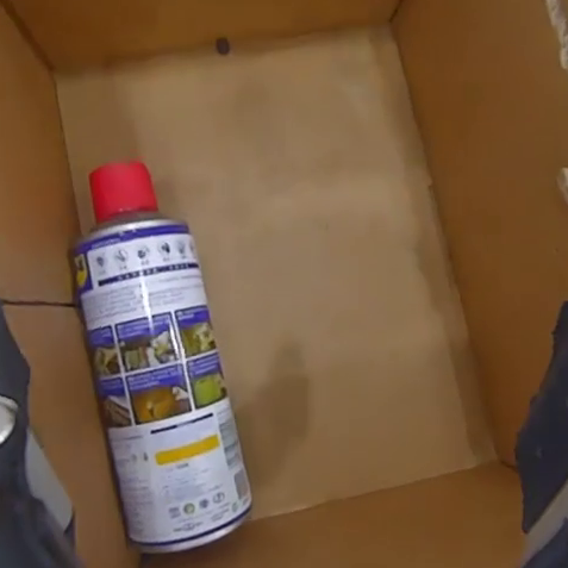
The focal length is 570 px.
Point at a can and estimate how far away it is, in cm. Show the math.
Position in the image: (157, 368)
Edge pixels: (110, 163), (196, 548)
Apparent span = √((196 − 110)² + (548 − 163)²) = 394 px
Physical span ≈ 19.6 cm
Distance from the camera = focal length × physical span ÷ apparent span = 570 × 19.6 ÷ 394 = 28.4 cm
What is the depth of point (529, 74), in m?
0.241
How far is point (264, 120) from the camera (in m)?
0.356
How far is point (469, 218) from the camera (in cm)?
32.9
